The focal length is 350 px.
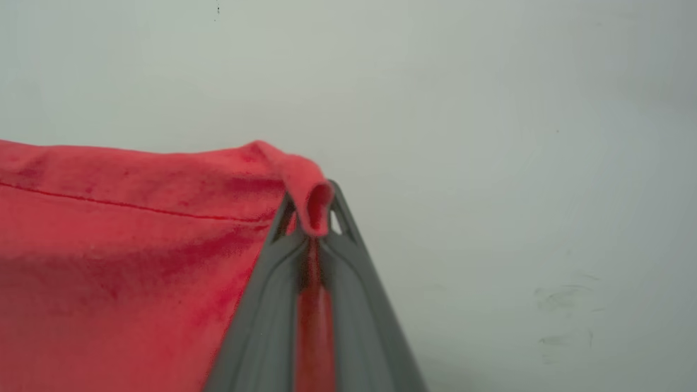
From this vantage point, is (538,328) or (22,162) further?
(538,328)

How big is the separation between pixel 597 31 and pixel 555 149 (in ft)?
0.541

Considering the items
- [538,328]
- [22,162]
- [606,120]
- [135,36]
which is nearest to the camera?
[22,162]

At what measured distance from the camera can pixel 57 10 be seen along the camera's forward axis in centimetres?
58.5

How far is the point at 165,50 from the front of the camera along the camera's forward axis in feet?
1.902

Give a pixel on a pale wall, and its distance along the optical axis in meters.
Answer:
(424,61), 0.519 meters

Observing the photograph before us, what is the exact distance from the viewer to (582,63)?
48.9 centimetres

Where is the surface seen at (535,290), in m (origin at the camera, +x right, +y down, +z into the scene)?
(0.314, 0.159, 0.630)

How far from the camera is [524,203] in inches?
22.67

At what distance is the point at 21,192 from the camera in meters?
0.152

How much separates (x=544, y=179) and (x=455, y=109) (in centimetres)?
17.2

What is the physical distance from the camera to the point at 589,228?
1.882ft

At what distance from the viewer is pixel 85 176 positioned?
0.155 meters

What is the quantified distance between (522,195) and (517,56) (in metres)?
0.210

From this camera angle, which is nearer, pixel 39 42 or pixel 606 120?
pixel 606 120

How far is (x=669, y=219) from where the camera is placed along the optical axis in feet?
1.794

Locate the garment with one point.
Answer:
[71,258]

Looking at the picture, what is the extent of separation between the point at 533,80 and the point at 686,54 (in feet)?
0.606

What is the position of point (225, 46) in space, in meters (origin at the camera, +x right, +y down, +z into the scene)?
(-0.210, -0.257, 0.559)
